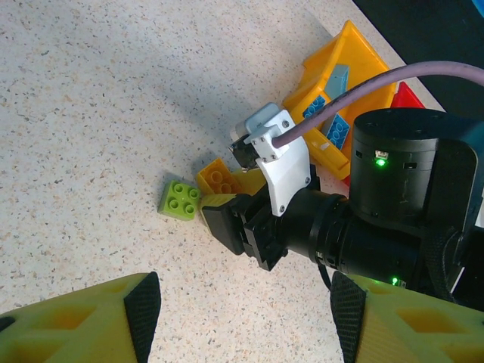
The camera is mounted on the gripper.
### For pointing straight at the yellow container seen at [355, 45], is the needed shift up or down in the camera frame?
Up

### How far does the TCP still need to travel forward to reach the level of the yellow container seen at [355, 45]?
389 mm

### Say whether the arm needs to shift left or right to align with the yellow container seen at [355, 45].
Right

